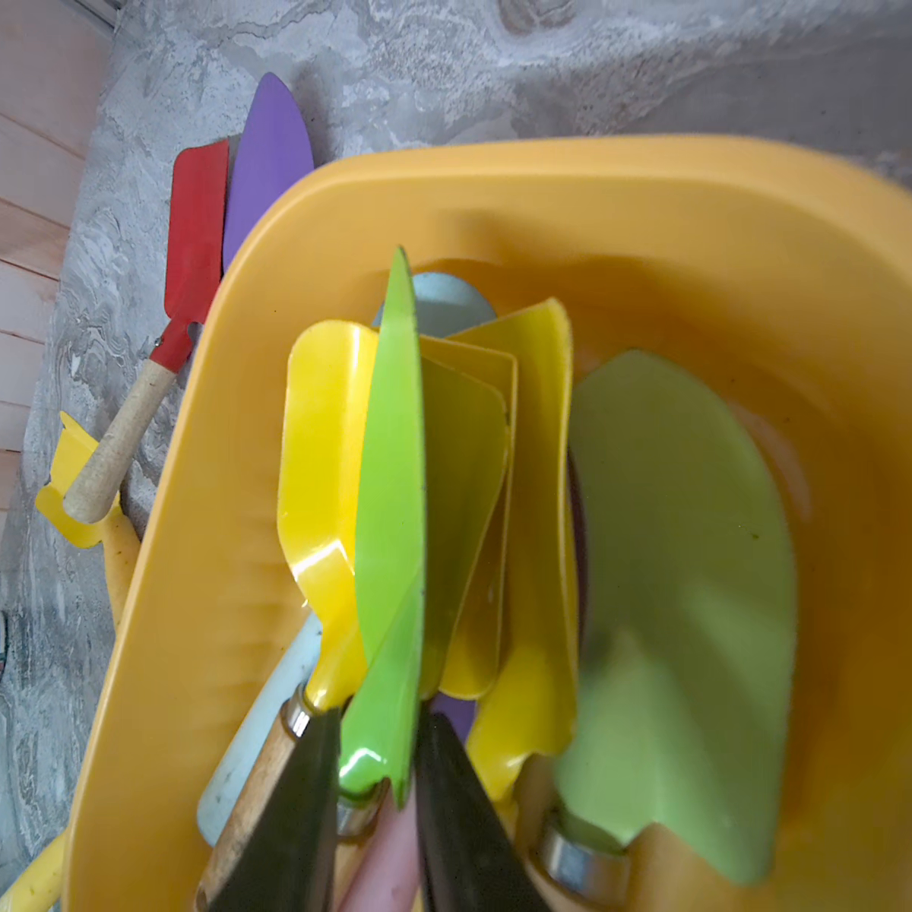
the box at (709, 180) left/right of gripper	Right.
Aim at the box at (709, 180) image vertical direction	Up.
